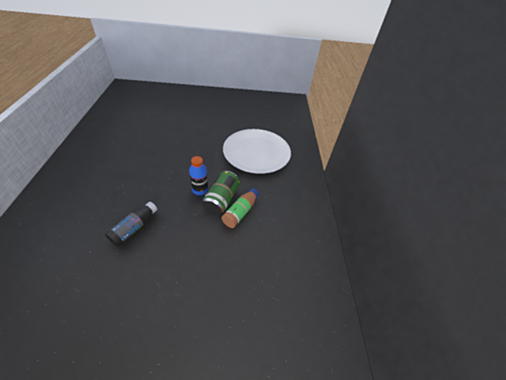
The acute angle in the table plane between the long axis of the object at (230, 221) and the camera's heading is 28 degrees.
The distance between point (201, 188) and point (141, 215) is 17.7 cm.
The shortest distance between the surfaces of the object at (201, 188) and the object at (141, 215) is 11.7 cm.
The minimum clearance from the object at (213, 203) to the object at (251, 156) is 6.5 cm.
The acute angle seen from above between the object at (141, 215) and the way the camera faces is 28 degrees.
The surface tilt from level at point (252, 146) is 0 degrees.
